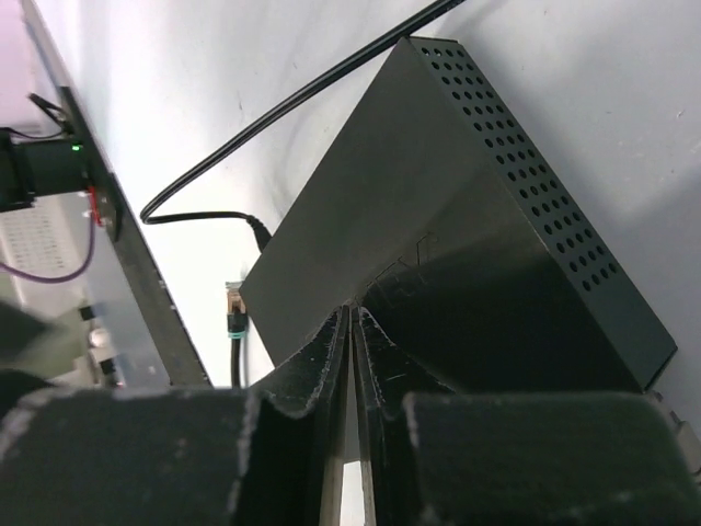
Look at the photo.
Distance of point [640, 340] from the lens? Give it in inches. Roughly 3.8 inches
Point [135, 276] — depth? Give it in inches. Roughly 19.9 inches
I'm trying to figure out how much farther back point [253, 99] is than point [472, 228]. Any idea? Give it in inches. Roughly 4.2 inches
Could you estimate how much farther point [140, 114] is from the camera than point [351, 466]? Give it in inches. Roughly 5.2 inches
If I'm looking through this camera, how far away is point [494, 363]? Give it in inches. Roughly 4.5 inches
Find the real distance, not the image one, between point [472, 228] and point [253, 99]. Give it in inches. Roughly 6.1 inches
